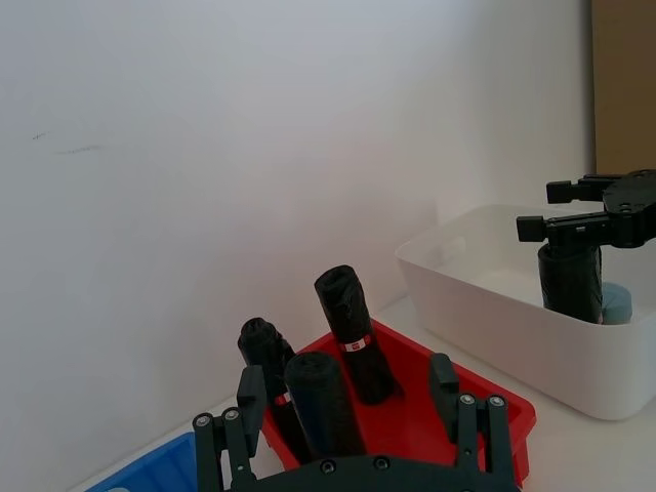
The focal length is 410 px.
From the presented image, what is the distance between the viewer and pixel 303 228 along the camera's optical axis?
1.805 feet

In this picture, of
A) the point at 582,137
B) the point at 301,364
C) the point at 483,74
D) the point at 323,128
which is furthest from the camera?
the point at 582,137

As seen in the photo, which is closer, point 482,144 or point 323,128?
point 323,128

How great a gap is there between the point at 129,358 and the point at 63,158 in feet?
0.757

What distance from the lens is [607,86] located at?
76.8 centimetres

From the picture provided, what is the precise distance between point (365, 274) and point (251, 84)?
0.310 m

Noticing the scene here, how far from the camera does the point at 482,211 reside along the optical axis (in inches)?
23.69

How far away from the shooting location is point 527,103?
2.406ft

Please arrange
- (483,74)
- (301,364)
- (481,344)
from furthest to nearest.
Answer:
(483,74), (481,344), (301,364)

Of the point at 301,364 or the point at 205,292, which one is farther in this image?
the point at 205,292

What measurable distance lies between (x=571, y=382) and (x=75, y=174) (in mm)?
521

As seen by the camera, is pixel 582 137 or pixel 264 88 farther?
pixel 582 137

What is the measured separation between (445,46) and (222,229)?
438 mm

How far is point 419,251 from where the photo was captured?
0.569 meters

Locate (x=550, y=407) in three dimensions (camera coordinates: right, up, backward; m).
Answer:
(0.218, -0.164, -0.394)

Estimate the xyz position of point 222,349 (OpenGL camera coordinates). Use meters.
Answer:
(-0.138, -0.140, -0.520)

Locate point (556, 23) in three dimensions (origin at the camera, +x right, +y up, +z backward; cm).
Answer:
(41.8, 40.2, -73.8)

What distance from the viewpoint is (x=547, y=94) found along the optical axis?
75.9 cm

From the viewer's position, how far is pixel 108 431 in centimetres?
46.6

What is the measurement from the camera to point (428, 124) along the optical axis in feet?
2.060

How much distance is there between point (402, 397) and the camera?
446 millimetres

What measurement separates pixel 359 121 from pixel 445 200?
21.0 centimetres

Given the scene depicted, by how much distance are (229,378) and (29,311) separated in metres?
0.240
